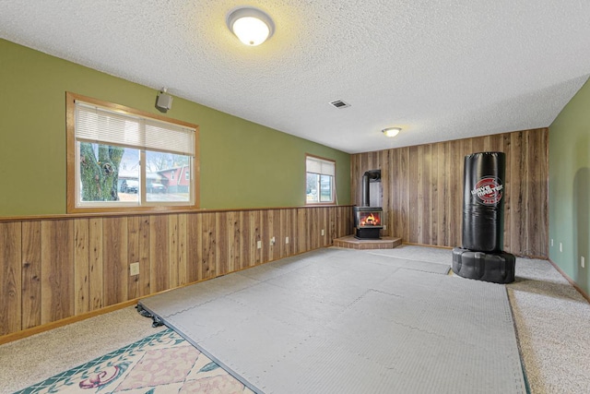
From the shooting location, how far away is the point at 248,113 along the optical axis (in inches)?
151

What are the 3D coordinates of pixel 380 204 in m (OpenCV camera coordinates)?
(2.29, 0.20, 6.57)

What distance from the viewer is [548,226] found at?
443 cm

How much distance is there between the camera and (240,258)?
3877mm

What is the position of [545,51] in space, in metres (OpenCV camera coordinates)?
(2.21, -1.29, 2.16)

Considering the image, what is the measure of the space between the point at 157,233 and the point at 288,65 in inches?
94.3

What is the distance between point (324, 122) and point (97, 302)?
3.87 metres

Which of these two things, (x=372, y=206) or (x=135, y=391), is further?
(x=372, y=206)

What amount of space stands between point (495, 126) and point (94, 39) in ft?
19.3

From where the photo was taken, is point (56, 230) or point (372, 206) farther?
point (372, 206)

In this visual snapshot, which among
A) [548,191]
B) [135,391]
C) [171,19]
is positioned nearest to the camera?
[135,391]

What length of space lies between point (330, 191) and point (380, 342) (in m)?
4.70

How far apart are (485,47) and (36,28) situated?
365 centimetres

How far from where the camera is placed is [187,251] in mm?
3207

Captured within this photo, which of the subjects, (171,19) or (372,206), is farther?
(372,206)

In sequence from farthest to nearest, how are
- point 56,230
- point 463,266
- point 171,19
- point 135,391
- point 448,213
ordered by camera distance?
1. point 448,213
2. point 463,266
3. point 56,230
4. point 171,19
5. point 135,391

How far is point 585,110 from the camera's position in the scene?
2.76 metres

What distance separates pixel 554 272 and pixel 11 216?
6541 mm

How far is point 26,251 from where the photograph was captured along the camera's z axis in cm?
206

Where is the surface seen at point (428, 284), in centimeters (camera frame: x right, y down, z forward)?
(174, 115, 320)

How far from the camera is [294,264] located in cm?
421

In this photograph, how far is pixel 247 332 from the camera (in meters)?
2.06

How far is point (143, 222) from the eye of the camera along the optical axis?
2.78 m
